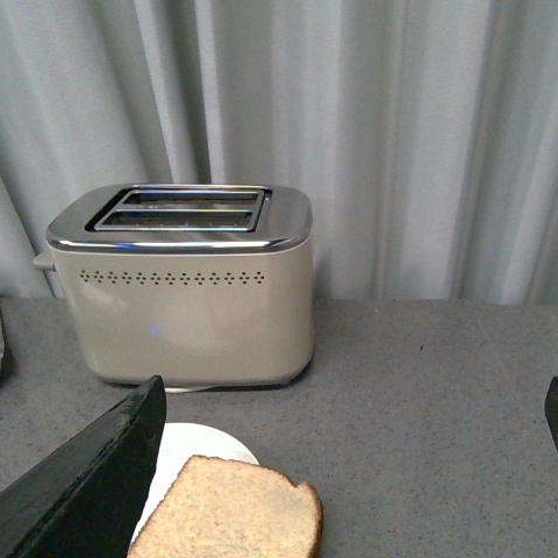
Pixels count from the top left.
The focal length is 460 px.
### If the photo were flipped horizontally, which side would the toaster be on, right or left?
Right.

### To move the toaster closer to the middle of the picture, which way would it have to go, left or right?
Right.

